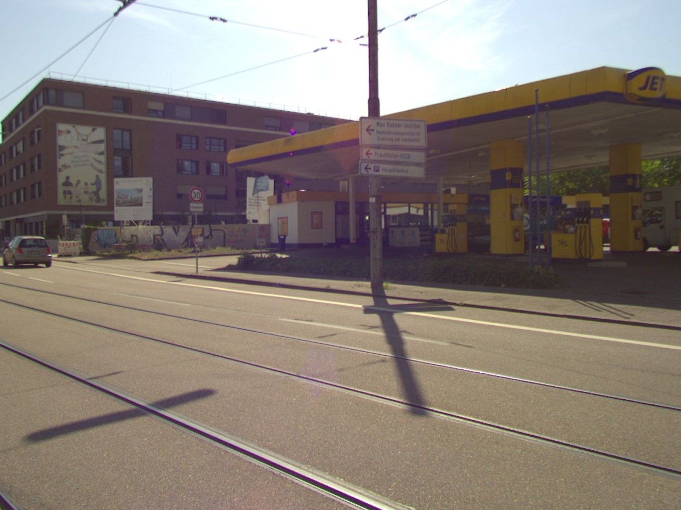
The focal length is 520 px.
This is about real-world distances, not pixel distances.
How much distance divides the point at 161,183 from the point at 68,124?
11.6 metres

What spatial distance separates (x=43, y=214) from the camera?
50197mm

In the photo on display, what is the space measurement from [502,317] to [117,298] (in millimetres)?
8518

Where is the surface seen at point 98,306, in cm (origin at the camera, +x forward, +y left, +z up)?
(1055, 518, -108)

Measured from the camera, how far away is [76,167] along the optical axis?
5120 centimetres

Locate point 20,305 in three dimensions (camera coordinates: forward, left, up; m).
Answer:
(10.74, 7.12, -1.10)

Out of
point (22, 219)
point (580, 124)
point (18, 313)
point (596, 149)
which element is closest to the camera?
point (18, 313)

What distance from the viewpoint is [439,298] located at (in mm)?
12069

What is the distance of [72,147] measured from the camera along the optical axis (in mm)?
50894

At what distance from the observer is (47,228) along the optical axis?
48458 mm

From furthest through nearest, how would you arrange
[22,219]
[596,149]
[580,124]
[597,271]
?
[22,219] → [596,149] → [580,124] → [597,271]

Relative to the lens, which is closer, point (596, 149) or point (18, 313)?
point (18, 313)

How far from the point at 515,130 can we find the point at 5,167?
227ft

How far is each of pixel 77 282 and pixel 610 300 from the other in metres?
15.4

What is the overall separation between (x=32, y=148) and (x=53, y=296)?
164 feet

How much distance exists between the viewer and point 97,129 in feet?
172

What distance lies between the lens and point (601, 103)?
1539 cm

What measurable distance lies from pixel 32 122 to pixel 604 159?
178 ft

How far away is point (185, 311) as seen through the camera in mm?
10111

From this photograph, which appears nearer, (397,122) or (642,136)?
(397,122)

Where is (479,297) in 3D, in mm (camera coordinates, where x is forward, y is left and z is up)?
(12103, -3064, -909)

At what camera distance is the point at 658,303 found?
10.9 m

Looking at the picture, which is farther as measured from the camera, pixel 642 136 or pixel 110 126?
pixel 110 126
